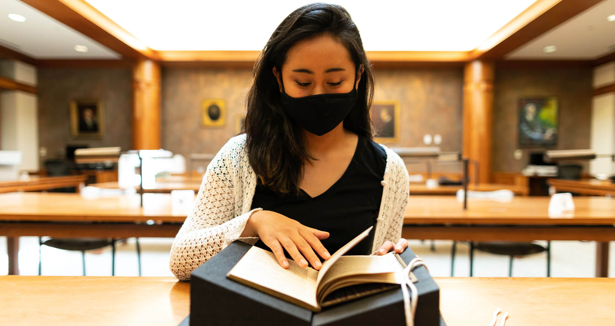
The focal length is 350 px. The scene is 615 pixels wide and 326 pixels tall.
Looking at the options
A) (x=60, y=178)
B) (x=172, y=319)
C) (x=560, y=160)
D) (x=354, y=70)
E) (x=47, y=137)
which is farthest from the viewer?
(x=47, y=137)

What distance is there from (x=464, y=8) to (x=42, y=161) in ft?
33.4

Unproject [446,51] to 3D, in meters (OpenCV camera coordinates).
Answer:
(3.06, -2.45, 7.61)

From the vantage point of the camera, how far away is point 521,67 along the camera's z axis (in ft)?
26.7

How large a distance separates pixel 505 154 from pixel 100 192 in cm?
857

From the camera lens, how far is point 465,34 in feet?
23.1

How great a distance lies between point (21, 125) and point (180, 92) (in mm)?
3320

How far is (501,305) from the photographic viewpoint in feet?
2.50

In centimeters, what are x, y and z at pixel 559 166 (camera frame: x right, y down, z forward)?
(551, 7, 755)

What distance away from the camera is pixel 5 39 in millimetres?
2658

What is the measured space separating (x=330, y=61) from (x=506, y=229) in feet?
6.41

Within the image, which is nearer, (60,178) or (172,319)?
(172,319)

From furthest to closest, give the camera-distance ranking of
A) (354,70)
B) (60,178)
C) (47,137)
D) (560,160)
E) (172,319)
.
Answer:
(47,137) → (60,178) → (560,160) → (354,70) → (172,319)

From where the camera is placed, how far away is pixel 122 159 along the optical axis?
5527mm

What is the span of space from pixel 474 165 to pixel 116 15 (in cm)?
751

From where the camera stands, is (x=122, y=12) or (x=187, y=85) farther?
(x=187, y=85)

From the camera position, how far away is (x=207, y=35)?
7.27 metres

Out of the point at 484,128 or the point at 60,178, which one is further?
the point at 484,128

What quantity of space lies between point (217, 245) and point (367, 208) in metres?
0.49

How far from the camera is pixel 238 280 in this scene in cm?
52

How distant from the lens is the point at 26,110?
729cm

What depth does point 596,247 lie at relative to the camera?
2.85 meters

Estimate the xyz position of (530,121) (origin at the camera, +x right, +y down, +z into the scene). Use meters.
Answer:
(5.38, -1.01, 8.36)
